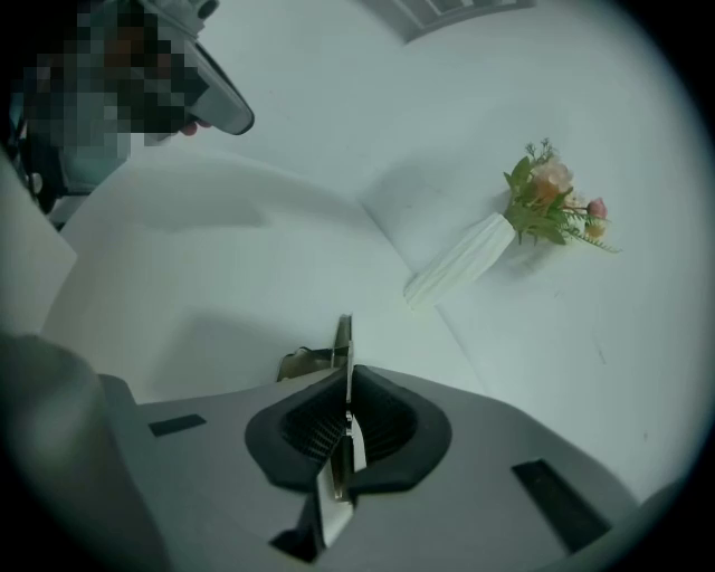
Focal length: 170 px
Input: What's the distance to the spot at pixel <387, 294> from the camera position, in inches? Return JSON.
Output: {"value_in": 11.1}
Input: If you stretched a string from the spot at pixel <341, 250> straight to the spot at pixel <428, 263>, how long would it be, in inches? Return JSON.
Output: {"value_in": 8.8}
Input: Camera distance of the spot at pixel <365, 340>, in inches? Return JSON.
Output: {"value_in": 7.7}
